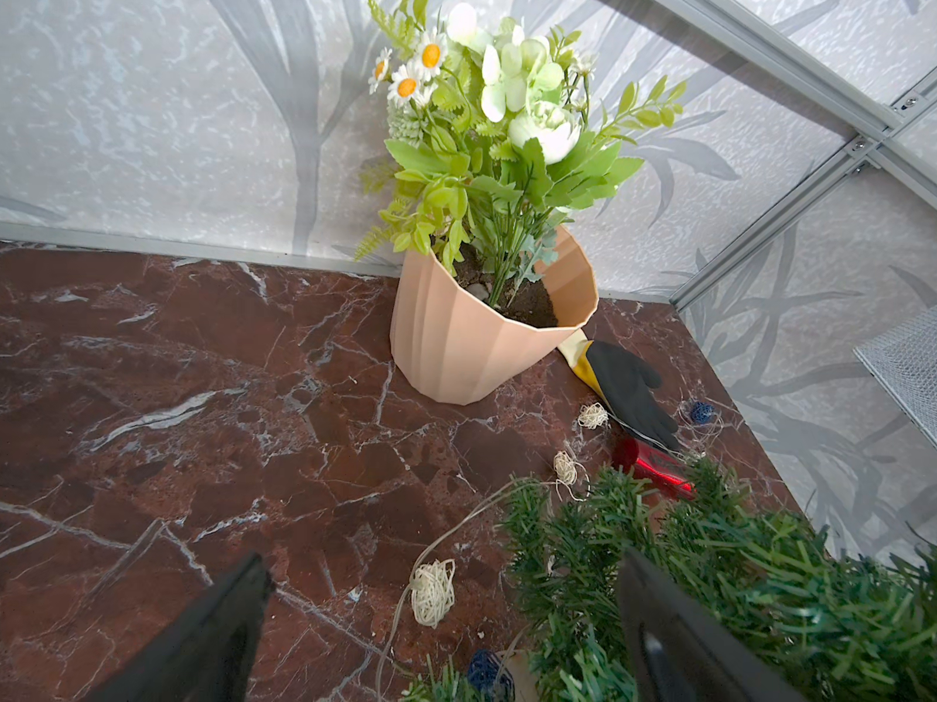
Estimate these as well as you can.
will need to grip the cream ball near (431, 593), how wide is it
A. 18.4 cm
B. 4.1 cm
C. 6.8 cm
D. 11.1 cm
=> B.
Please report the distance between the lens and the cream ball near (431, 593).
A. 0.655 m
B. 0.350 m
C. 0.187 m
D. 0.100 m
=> B.
